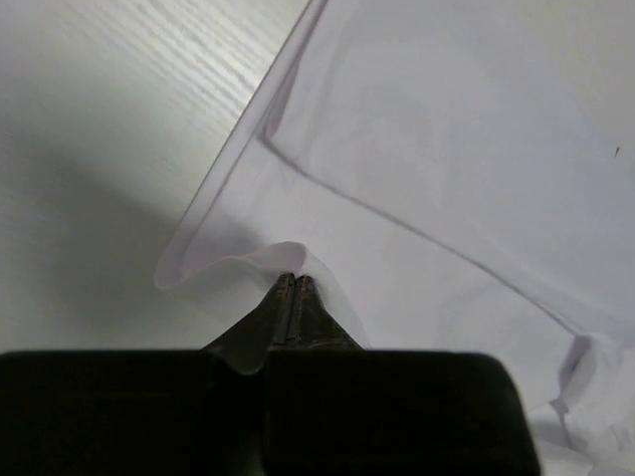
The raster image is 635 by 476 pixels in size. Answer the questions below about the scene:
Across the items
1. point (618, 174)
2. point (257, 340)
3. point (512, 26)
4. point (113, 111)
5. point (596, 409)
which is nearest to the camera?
point (257, 340)

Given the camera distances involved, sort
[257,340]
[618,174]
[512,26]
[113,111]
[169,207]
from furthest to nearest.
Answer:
[618,174] > [512,26] > [169,207] > [113,111] > [257,340]

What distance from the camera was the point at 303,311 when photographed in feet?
0.341

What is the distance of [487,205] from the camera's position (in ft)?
0.888

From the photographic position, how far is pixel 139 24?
0.161 m

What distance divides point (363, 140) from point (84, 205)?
5.61 inches

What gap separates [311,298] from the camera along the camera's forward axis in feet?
0.379

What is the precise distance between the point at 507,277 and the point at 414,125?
0.152 m

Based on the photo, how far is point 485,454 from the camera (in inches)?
1.16

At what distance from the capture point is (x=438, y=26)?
213 millimetres

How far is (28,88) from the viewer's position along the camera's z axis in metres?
0.153

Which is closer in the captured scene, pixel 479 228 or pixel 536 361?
pixel 479 228

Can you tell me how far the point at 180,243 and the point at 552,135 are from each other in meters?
0.254

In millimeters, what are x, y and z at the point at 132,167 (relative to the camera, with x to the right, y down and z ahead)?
(-84, -32, 177)

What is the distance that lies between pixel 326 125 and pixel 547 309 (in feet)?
0.861

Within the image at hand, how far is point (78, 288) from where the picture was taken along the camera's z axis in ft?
0.608

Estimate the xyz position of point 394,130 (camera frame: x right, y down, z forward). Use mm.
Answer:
(43, -61, 224)

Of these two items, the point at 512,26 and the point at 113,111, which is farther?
the point at 512,26

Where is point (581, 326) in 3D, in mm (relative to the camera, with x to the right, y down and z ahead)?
(247, 83, 368)

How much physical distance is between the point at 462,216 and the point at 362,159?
0.089 m

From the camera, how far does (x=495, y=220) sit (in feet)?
0.914

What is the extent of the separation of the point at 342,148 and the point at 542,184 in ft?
0.539

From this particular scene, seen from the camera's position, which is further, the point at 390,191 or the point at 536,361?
the point at 536,361
